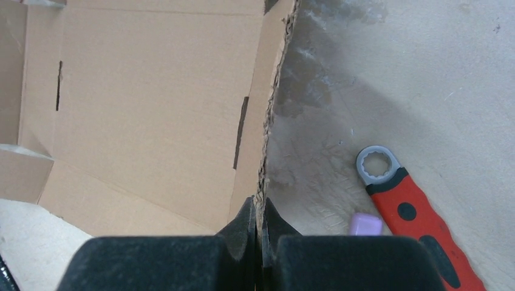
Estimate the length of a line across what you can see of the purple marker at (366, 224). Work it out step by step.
Actual size ≈ 2.4 cm
Endpoints: (350, 224), (382, 224)
Size in the image = 382 - 350 = 32 px
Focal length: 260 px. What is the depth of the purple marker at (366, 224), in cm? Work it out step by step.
Distance = focal length * actual size / size in the image = 260 * 2.4 / 32 = 19.5 cm
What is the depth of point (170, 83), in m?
0.253
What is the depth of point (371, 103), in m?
0.220
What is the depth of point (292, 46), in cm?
24.1
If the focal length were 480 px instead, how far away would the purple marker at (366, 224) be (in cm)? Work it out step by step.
Distance = focal length * actual size / size in the image = 480 * 2.4 / 32 = 36.0 cm
